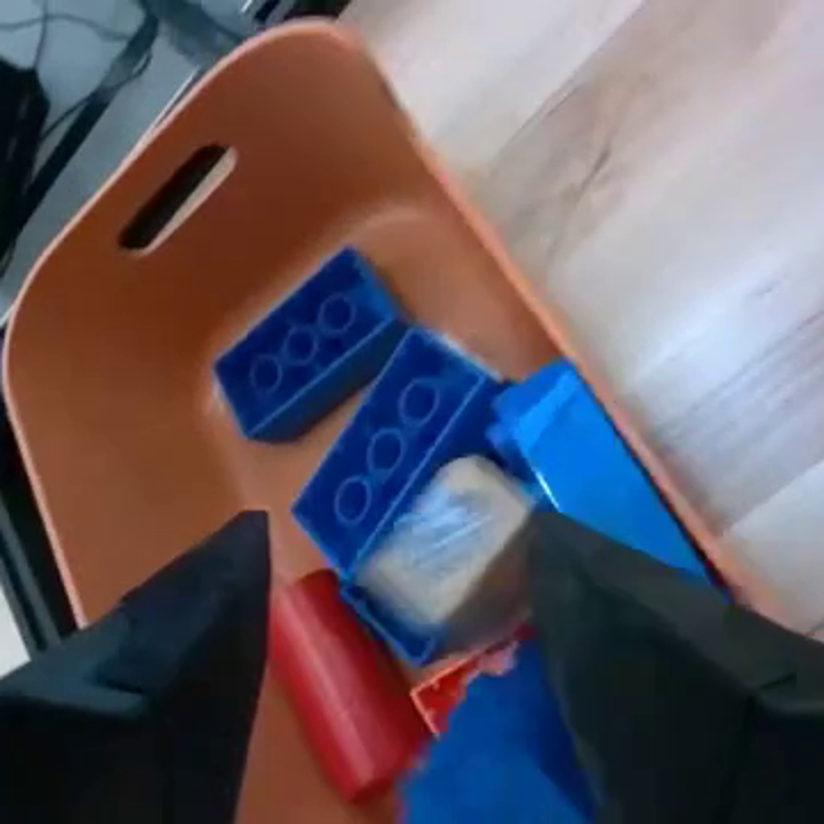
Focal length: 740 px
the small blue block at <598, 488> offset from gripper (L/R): 4.8 cm right
